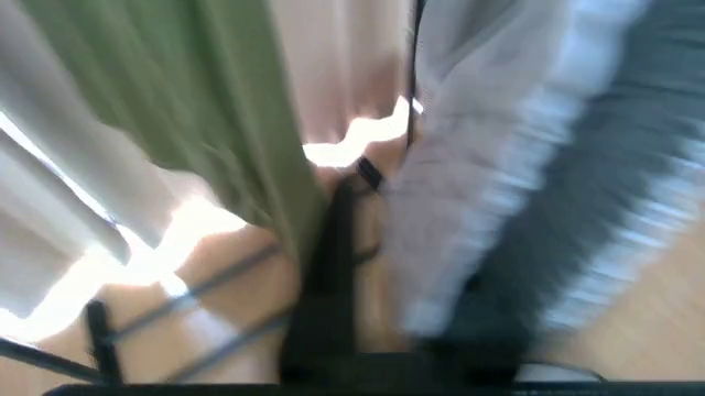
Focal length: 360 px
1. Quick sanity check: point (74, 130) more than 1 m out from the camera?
No.
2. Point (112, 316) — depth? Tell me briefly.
Roughly 0.811 m from the viewpoint.
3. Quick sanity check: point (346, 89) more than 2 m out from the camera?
No.
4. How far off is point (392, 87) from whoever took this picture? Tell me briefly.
Roughly 0.966 m.
